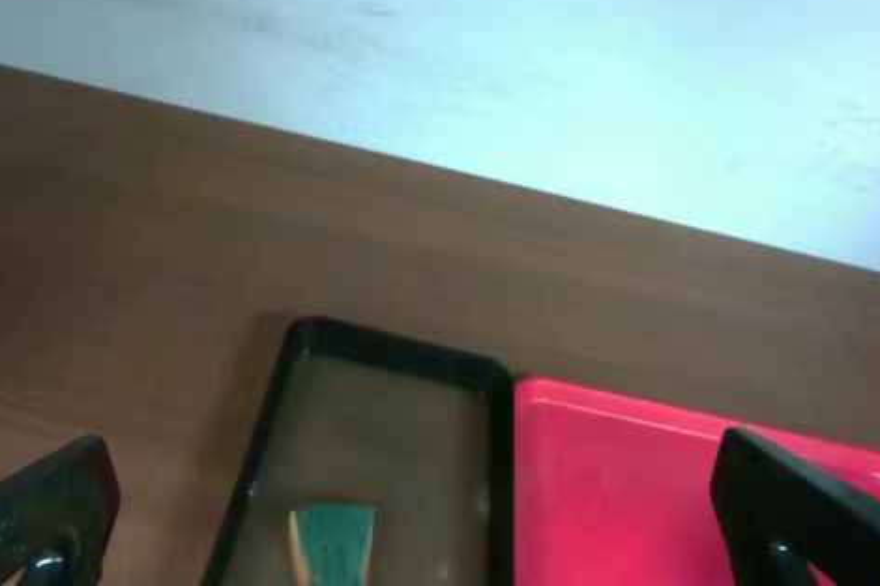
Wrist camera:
<question>would 8 cm of forward travel leave the gripper short of the green-topped sponge at (328, 527)</question>
<answer>Yes</answer>
<question>For alignment with the green-topped sponge at (328, 527), would you move the gripper left or right?</question>
<answer>left</answer>
<question>In the picture from the camera on the wrist, what's the up/down difference between the green-topped sponge at (328, 527) and the gripper's direction line? (Unit: centimetres) Count down as positive.</question>
<answer>26</answer>
